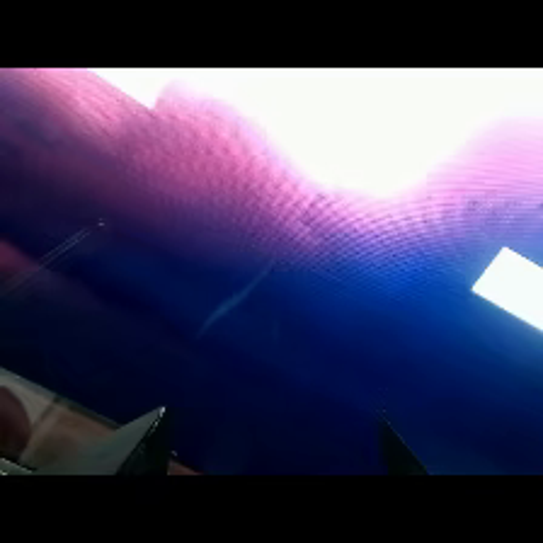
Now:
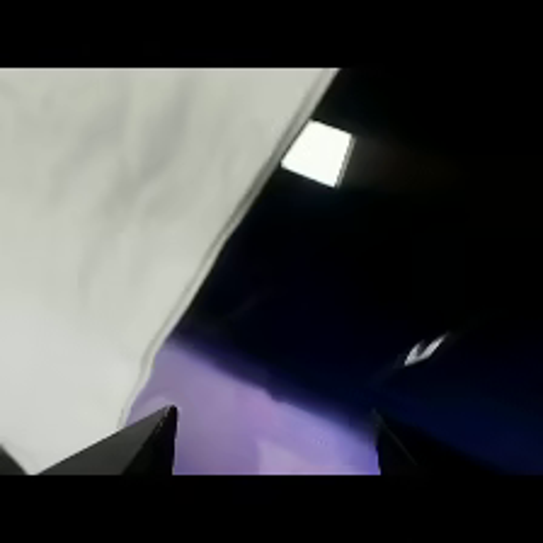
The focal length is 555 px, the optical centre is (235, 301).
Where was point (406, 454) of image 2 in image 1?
on the gripper
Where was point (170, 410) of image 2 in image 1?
on the gripper
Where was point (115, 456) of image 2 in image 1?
on the gripper
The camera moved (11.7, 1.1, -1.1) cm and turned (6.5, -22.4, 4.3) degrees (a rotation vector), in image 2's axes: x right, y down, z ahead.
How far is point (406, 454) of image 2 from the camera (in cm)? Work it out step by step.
Same point in image 1: it moves with the camera, so can't triangulate
Depth by eye ~ 15.6 cm
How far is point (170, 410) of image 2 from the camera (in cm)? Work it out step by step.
Same point in image 1: it moves with the camera, so can't triangulate
Depth by eye ~ 19.1 cm
